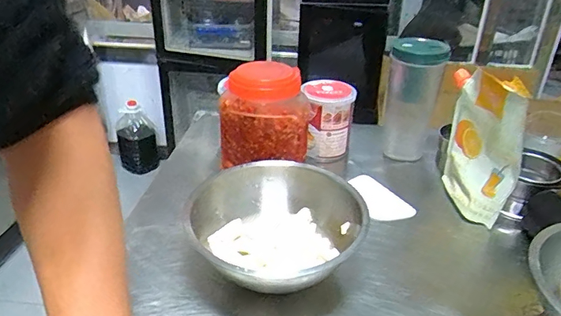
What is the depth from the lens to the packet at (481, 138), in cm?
57.2
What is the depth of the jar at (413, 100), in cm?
68.7
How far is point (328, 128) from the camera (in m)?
0.68
